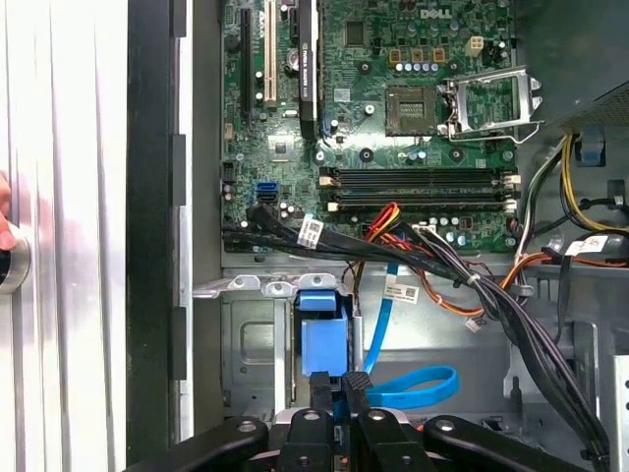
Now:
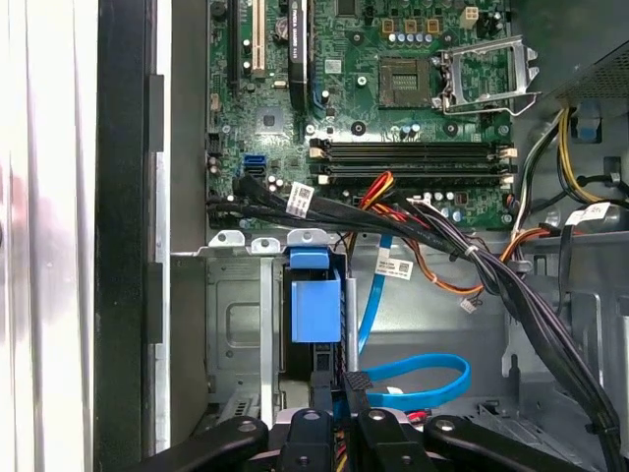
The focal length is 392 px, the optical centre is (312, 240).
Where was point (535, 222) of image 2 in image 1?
[538, 245]
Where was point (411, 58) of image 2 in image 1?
[417, 86]
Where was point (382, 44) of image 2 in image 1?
[390, 73]
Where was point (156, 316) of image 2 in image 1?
[181, 355]
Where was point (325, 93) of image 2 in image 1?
[335, 122]
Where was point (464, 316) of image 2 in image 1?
[469, 335]
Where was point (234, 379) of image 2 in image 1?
[248, 393]
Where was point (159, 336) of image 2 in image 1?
[184, 374]
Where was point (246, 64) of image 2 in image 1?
[258, 95]
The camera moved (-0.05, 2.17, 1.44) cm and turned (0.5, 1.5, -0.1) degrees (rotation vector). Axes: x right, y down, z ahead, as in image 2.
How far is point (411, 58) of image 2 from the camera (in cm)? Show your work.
Match in image 1: (417, 86)
Lens distortion: small
Without the rotation = (417, 86) rotated by (-0.5, -1.5, 0.1) degrees = (406, 91)
Parallax in y = 91 - 58 = 33 px
Pixels from centre = 91 - 240 = -149 px
Depth = (focal length * move down - pixels from centre * move ahead) / parallax = (392 * 2.17 - (-149) * 1.44) / 33 = (850.64 - (-214.56)) / 33 = 1065.2 / 33 = 32.3 cm
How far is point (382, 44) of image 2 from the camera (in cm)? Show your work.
Match in image 1: (390, 73)
Lens distortion: small
Without the rotation = (390, 73) rotated by (-0.5, -1.5, 0.1) degrees = (379, 78)
Parallax in y = 78 - 44 = 34 px
Pixels from centre = 78 - 240 = -162 px
Depth = (focal length * move down - pixels from centre * move ahead) / parallax = (392 * 2.17 - (-162) * 1.44) / 34 = (850.64 - (-233.28)) / 34 = 1083.92 / 34 = 31.9 cm
